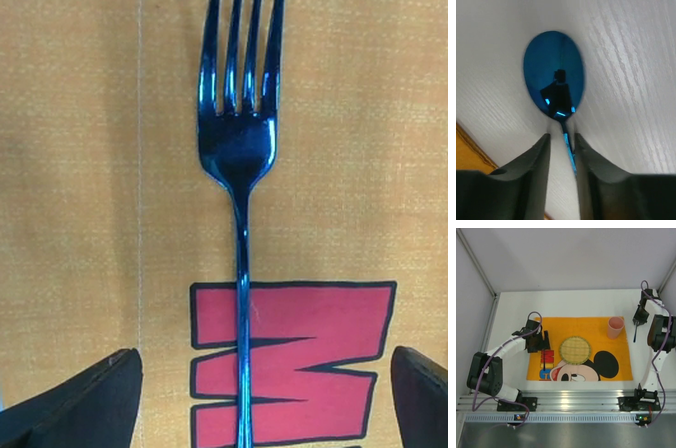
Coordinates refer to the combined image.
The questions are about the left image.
**Question:** How far in front of the end effector tip, along its axis, is the dark blue fork at [240, 259], in metres?
**Answer:** around 0.034 m

